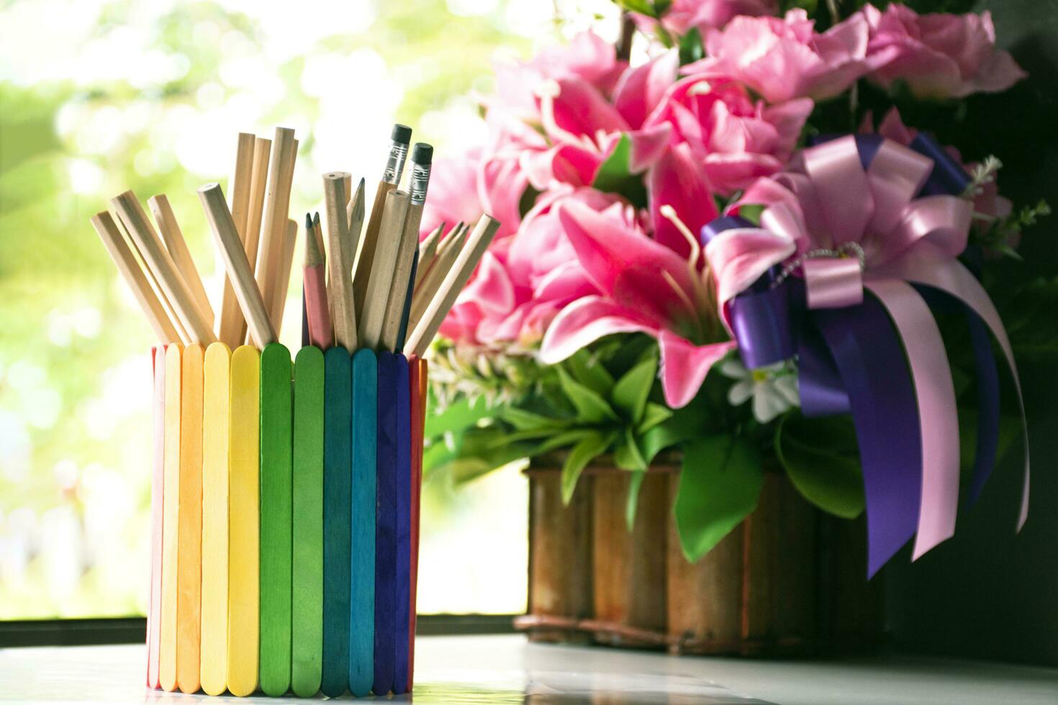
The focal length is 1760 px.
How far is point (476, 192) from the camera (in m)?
0.763
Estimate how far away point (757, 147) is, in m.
0.686
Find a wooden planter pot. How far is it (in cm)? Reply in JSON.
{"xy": [704, 597], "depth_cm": 72.5}
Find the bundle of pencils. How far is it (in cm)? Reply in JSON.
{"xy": [335, 261], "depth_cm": 57.4}
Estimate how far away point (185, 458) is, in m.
0.571
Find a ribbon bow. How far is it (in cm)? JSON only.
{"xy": [879, 331], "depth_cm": 65.6}
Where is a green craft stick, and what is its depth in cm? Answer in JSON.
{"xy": [307, 521], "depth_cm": 56.4}
